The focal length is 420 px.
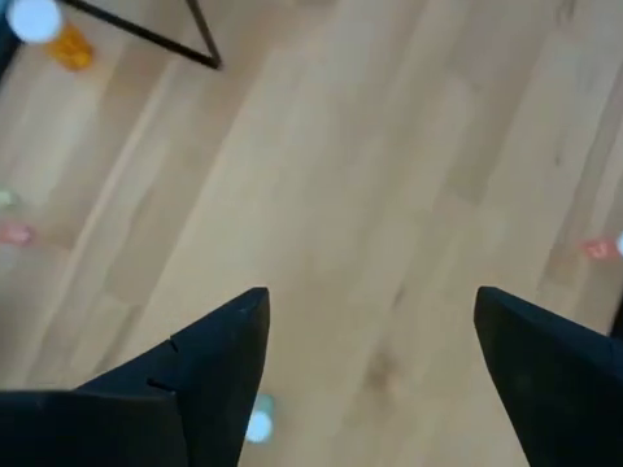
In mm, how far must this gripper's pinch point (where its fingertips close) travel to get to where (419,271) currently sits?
356

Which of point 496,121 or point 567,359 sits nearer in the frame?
point 567,359

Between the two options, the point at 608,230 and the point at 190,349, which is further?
the point at 608,230

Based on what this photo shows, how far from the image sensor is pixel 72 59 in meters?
0.441

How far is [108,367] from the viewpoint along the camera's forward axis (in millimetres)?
430

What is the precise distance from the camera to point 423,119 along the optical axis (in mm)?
465

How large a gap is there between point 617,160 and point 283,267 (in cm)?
40.4

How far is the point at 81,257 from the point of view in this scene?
440 mm

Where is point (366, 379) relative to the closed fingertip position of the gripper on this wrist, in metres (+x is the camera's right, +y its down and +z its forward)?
(0.043, 0.133, 0.327)

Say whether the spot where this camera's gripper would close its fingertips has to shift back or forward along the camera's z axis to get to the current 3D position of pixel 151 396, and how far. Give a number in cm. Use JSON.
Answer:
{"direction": "back", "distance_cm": 5.2}

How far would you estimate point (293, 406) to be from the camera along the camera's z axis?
1.414ft

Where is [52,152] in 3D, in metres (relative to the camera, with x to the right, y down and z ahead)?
(-0.271, -0.085, 0.449)

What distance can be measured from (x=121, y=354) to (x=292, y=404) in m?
0.181

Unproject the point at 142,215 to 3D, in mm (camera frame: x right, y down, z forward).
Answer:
(-176, -18, 446)

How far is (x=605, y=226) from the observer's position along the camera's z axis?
18.18 inches

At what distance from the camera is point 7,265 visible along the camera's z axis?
436mm

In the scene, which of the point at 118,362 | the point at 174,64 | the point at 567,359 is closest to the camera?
the point at 567,359

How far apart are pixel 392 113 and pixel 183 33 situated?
0.807 feet

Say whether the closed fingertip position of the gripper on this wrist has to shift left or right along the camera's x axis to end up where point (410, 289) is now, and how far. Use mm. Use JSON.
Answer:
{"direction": "right", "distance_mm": 92}

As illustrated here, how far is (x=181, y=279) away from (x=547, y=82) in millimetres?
467

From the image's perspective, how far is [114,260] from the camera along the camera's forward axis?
0.440 m

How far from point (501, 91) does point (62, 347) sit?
0.546 m

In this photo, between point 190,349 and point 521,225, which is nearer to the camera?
point 190,349

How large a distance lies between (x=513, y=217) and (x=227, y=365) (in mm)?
453

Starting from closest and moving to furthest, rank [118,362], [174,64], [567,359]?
[567,359] → [118,362] → [174,64]

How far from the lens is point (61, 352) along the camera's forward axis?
0.430m

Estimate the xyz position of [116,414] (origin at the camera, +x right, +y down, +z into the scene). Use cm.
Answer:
(-2.1, 1.9, 4.5)
